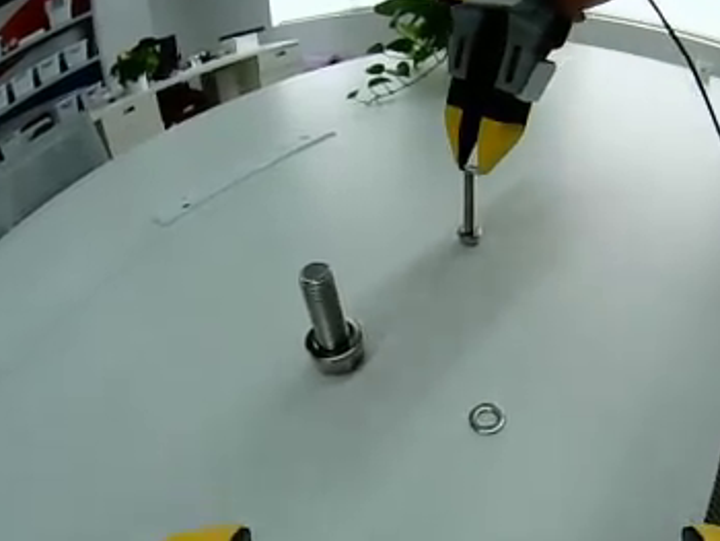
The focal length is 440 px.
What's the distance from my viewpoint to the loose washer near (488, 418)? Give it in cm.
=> 21.1
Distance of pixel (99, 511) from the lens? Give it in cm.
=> 19.9
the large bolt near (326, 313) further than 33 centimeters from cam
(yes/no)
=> no
